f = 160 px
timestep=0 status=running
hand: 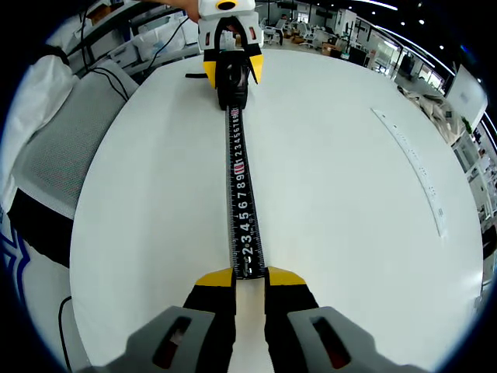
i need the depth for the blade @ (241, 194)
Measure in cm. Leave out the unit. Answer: 14.6
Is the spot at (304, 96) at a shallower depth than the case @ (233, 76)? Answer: No.
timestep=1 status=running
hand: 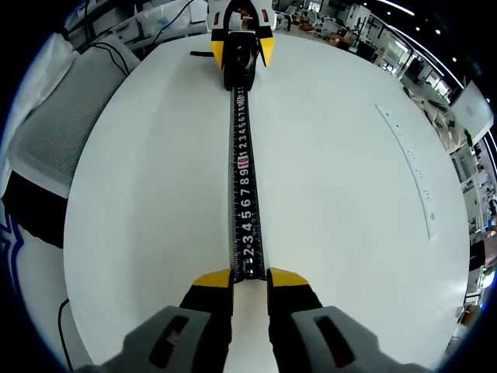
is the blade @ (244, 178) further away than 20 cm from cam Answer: No.
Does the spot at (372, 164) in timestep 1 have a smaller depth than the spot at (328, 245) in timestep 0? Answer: No.
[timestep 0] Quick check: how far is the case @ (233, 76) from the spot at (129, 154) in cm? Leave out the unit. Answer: 18.7
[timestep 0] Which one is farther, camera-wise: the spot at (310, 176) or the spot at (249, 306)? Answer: spot at (310, 176)
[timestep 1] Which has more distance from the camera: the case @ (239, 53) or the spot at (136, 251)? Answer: case @ (239, 53)
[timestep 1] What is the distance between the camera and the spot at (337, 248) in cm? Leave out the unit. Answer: 14.0
